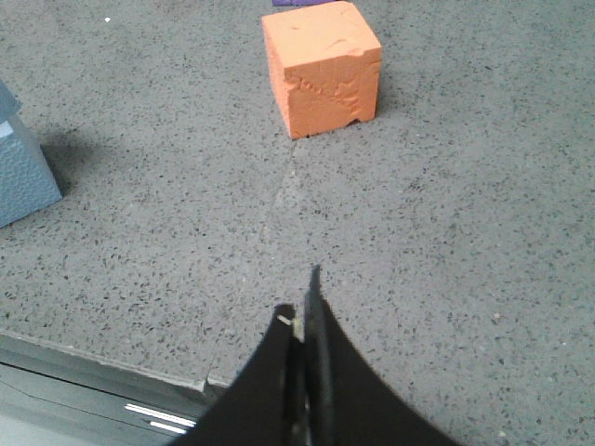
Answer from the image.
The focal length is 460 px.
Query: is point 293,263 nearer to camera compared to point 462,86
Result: Yes.
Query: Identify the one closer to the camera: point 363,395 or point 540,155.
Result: Point 363,395.
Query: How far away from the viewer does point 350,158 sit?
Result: 0.306 metres.
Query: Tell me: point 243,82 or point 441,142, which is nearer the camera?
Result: Point 441,142.
